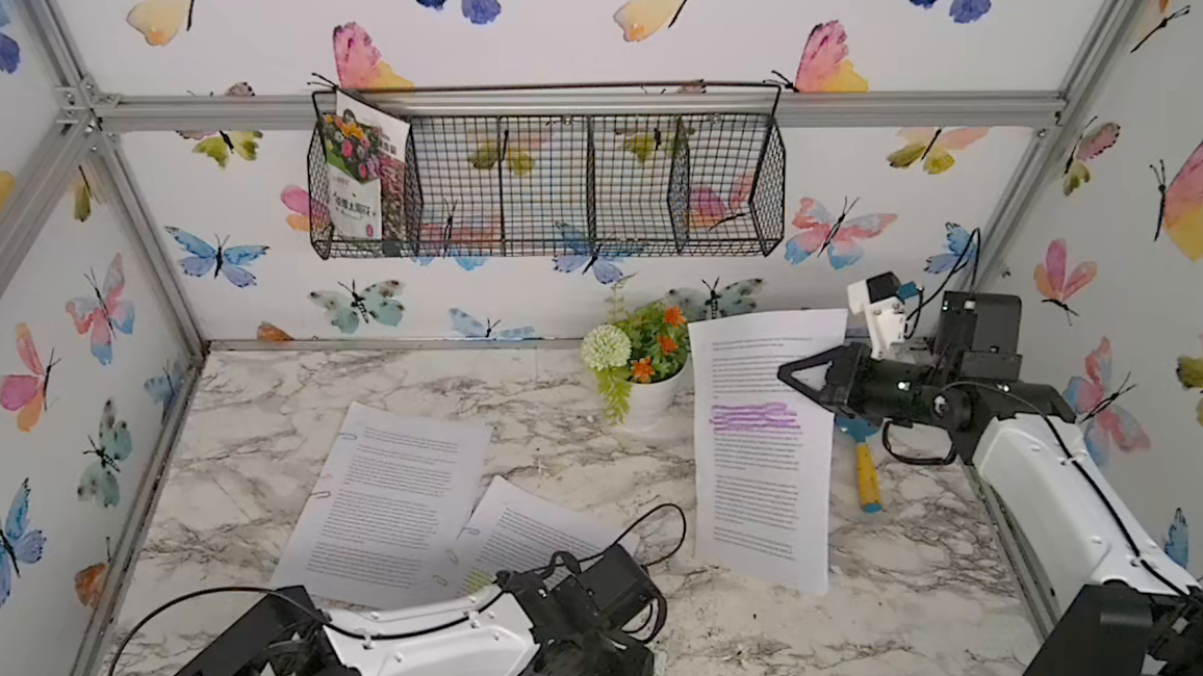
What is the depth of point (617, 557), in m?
0.689
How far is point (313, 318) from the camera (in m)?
1.226
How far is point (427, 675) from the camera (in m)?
0.532
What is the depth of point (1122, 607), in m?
0.456
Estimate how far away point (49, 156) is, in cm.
88.6
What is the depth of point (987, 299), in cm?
66.6
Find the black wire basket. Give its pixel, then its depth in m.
(630, 166), 0.987 m
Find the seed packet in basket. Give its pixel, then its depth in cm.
(360, 145), 90.1 cm
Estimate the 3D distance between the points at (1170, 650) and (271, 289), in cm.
111.0
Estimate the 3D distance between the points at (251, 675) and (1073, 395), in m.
0.992
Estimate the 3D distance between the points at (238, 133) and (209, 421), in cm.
40.9
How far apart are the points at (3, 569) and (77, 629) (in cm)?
17.0
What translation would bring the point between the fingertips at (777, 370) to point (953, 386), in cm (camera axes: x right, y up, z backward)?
8.5, -2.5, 19.5
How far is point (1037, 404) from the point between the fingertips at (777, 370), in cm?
26.6
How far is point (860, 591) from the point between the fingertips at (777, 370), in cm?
32.4
